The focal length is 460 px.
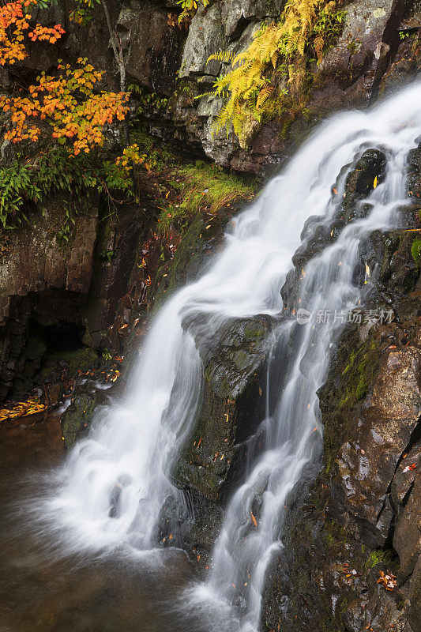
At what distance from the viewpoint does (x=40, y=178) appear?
750cm

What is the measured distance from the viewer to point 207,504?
512cm

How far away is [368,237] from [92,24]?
7.40 metres

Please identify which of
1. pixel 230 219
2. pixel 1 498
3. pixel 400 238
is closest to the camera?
pixel 400 238

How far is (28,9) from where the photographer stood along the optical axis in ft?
26.2

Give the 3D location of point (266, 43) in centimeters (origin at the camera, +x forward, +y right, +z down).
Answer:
(706, 86, -419)

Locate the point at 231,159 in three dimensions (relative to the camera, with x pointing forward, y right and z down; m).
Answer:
(8.23, 0.38, -2.79)

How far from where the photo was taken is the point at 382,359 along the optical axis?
146 inches

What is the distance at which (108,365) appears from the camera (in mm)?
8430

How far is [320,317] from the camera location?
4.70m

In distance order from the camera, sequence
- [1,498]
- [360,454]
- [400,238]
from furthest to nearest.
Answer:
1. [1,498]
2. [400,238]
3. [360,454]

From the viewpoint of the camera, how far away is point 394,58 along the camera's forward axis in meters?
6.80

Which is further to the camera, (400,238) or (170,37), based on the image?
(170,37)

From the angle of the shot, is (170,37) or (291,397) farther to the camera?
(170,37)

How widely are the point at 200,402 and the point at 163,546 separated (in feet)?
5.82

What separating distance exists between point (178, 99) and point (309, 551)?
8035 millimetres

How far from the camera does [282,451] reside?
4.80 metres

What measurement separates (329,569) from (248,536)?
3.83 ft

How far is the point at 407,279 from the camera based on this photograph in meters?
4.14

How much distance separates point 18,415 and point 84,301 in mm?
2346

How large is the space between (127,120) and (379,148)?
18.3 ft

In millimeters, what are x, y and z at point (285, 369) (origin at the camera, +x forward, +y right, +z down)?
(4883, 796, 566)

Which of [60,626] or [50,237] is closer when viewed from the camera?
[60,626]
